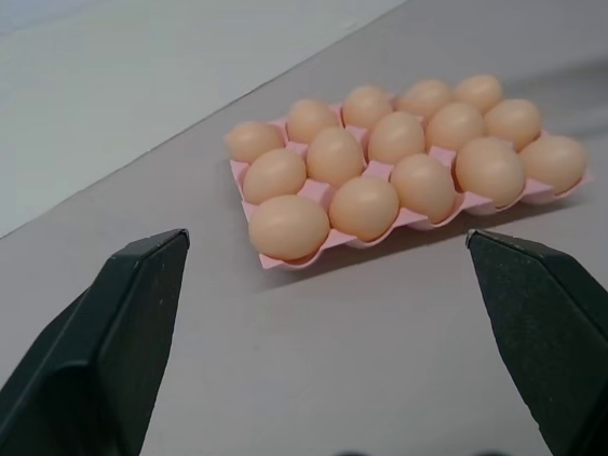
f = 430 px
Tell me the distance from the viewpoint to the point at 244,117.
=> Roughly 39.3cm.
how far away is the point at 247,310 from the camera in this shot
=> Roughly 25.4cm.
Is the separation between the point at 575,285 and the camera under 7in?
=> Yep.
